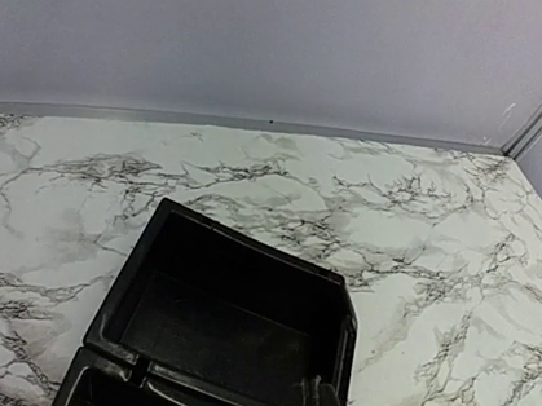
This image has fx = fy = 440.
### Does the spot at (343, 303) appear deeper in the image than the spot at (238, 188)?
no

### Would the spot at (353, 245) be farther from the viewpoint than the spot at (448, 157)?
no

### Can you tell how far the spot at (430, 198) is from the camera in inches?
about 22.0 inches

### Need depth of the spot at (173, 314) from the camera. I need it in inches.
about 12.9 inches

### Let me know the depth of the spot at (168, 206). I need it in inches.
about 11.6 inches

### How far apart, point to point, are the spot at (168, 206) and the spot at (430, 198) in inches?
about 15.3 inches

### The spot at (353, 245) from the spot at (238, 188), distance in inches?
about 5.2 inches

